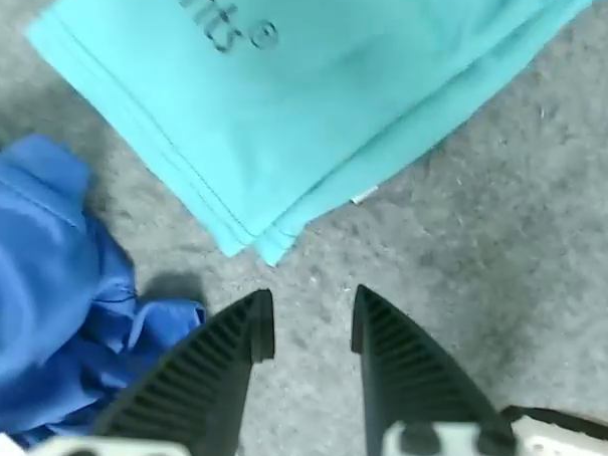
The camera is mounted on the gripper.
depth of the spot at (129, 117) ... 20.7 cm.
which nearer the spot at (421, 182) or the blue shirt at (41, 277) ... The blue shirt at (41, 277).
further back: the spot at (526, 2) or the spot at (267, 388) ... The spot at (267, 388).
